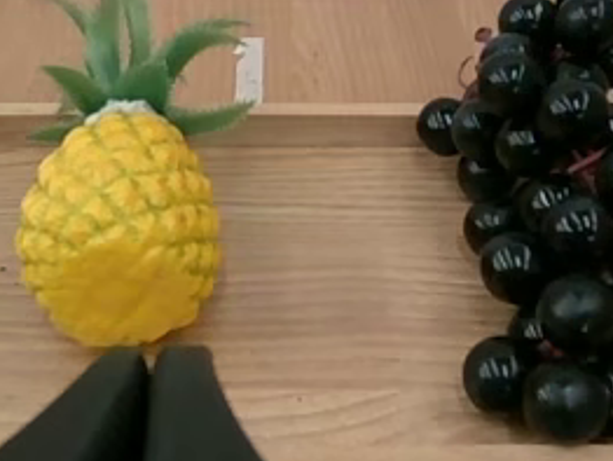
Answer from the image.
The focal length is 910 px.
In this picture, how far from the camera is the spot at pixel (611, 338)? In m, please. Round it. The spot at pixel (611, 338) sits about 0.24 m away.
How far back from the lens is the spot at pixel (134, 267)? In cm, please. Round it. It's about 24 cm away.
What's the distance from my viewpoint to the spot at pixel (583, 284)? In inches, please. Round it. I'd say 10 in.
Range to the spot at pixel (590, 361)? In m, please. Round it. It's roughly 0.24 m from the lens.
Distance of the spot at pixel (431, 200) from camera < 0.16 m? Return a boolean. false
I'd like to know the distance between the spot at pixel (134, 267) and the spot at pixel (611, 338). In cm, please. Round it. Approximately 12 cm.
